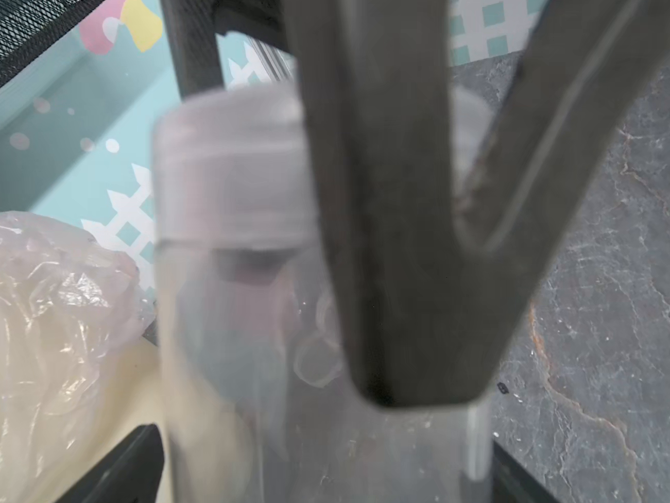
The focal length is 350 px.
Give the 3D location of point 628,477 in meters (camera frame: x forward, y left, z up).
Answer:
(0.226, -0.178, -0.129)

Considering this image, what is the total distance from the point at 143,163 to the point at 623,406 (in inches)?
26.96

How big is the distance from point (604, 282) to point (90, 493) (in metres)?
0.356

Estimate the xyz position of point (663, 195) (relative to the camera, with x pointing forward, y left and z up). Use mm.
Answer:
(324, -282, 45)

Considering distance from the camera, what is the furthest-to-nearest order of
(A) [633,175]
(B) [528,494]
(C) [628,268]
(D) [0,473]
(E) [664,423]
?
(A) [633,175], (C) [628,268], (E) [664,423], (D) [0,473], (B) [528,494]

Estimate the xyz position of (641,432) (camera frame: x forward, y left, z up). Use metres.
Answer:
(0.236, -0.193, -0.108)

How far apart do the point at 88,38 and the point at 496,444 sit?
0.699 metres

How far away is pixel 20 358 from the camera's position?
0.139m

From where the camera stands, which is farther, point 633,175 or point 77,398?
point 633,175

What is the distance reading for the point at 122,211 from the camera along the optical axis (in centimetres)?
57.0

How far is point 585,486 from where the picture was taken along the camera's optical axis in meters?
0.231

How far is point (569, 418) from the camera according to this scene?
0.836ft

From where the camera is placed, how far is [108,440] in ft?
0.618

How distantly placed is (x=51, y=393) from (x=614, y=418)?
329 millimetres

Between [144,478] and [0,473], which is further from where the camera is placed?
[0,473]

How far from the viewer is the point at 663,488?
0.218 meters

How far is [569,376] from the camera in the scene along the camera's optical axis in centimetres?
26.9

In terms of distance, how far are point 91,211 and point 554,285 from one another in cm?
63.1

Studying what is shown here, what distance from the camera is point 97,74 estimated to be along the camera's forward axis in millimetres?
523

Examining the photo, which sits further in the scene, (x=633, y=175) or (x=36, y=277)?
(x=633, y=175)

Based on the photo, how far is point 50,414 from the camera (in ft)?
0.461

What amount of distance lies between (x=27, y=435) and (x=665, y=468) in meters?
0.341

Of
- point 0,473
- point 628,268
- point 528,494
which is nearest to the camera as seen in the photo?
point 528,494
